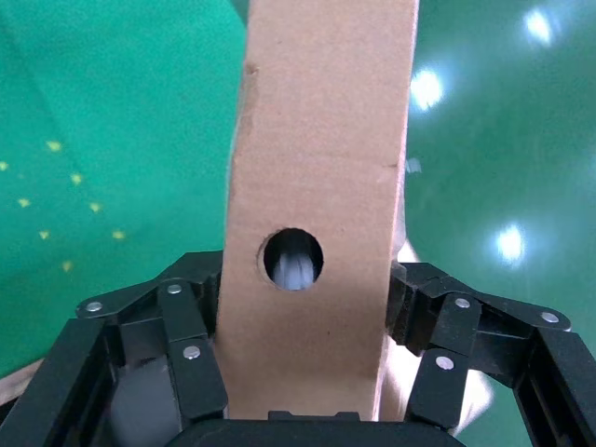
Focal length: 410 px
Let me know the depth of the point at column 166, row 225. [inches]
22.3 in
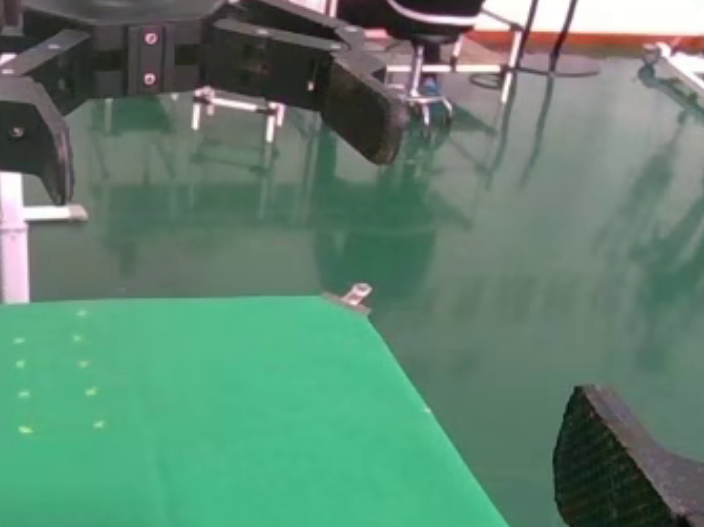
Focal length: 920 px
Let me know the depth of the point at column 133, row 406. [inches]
40.4 in
